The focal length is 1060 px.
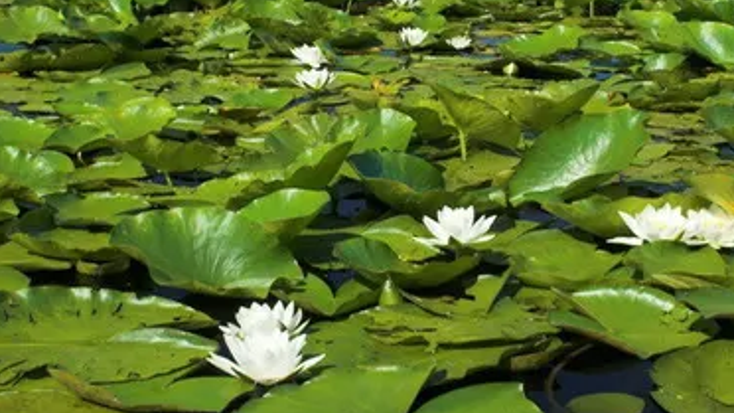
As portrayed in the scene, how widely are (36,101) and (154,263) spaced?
193 centimetres

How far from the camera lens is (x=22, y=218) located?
220 cm

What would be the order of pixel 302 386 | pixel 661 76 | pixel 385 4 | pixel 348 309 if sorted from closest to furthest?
pixel 302 386
pixel 348 309
pixel 661 76
pixel 385 4

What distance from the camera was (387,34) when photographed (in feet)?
16.4

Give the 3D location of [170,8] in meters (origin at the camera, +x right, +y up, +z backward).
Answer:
(-1.05, 1.06, -5.73)

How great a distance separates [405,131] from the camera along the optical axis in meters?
2.46

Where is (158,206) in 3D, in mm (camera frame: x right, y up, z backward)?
(-465, 1, -2416)

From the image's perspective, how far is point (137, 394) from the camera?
1467 millimetres

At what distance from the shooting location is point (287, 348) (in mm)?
1456

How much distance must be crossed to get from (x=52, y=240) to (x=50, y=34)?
2.62 meters

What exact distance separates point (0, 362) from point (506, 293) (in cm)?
82

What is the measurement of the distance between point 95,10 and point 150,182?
2778 millimetres

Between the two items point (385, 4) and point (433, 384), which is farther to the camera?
point (385, 4)

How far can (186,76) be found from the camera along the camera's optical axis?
3.97 m

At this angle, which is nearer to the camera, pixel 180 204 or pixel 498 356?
pixel 498 356

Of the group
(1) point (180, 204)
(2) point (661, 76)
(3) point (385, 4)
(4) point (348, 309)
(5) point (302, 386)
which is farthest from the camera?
(3) point (385, 4)

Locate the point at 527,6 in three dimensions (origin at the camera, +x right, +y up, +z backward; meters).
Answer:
(0.86, 1.07, -5.62)

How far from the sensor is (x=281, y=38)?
15.2 ft

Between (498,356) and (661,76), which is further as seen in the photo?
(661,76)

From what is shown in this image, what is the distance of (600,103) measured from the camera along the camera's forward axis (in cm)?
325

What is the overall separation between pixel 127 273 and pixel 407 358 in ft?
2.29

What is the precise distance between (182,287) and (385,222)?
1.53ft

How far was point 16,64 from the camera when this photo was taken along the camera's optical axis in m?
4.11
